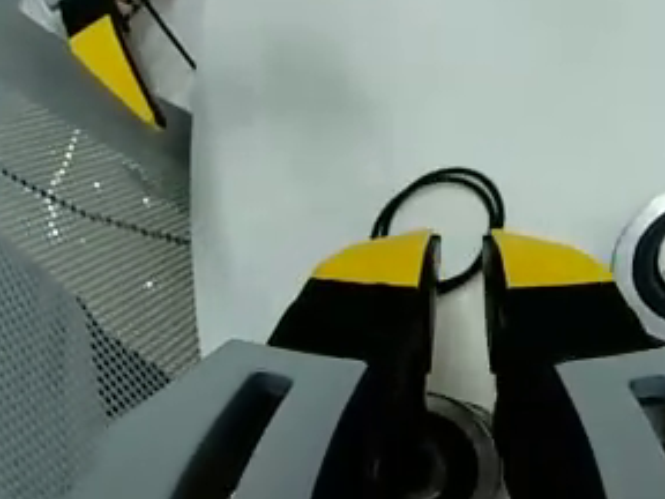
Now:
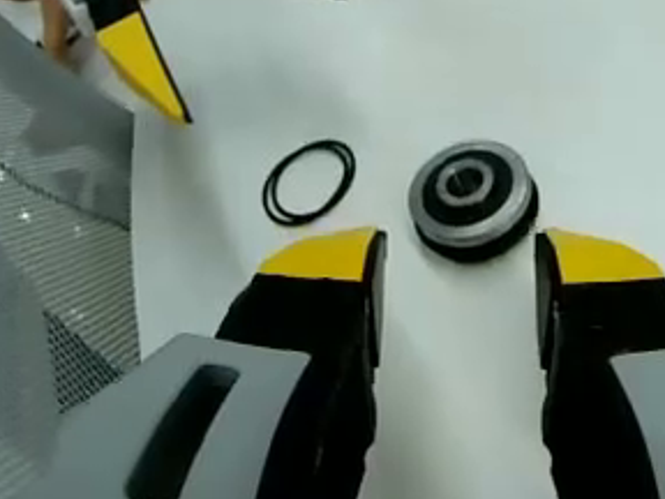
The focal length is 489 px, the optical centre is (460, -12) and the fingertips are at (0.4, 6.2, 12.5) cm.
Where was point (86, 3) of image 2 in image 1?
[60, 9]
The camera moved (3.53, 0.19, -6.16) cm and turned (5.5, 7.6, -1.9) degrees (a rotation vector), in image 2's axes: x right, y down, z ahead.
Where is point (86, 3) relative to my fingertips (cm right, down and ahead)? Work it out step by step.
Same point in image 1: (60, 9)
Lens distortion: too large to triangulate
Depth by eye ≈ 15.4 cm
Right of the camera ≈ -15.0 cm
Down from the camera ≈ 0.6 cm
From the fingertips = (right, down, depth) − fingertips = (-15.0, 0.6, 15.4) − (0.4, 6.2, 12.5) = (-15.4, -5.6, 2.9) cm
Between the fingers? no
